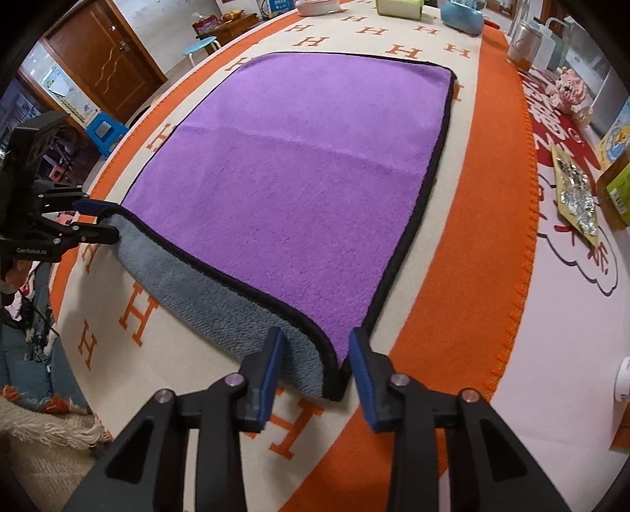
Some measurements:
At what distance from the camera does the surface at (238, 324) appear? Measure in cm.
13.2cm
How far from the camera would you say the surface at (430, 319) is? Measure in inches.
5.2in
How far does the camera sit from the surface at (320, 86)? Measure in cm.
19.8cm
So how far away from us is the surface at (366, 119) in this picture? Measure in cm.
17.5cm
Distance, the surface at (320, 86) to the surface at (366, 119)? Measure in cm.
7.7cm
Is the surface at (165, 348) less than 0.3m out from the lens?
Yes
